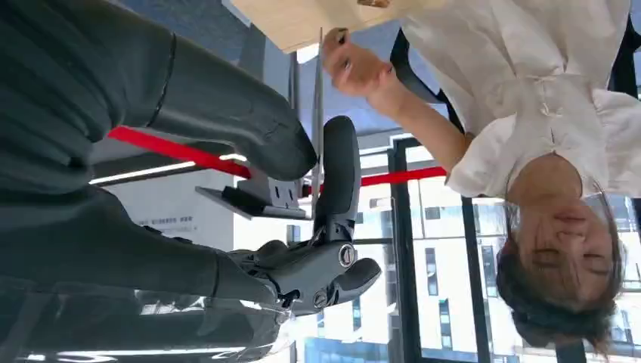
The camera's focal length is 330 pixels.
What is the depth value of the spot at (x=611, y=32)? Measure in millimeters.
589 millimeters

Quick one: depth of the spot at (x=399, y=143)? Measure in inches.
136.5 inches

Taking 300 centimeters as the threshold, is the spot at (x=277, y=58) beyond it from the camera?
no

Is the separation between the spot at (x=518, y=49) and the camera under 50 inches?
yes

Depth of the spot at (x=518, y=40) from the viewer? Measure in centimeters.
64.1 centimeters

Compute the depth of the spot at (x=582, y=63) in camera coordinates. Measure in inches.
24.2 inches

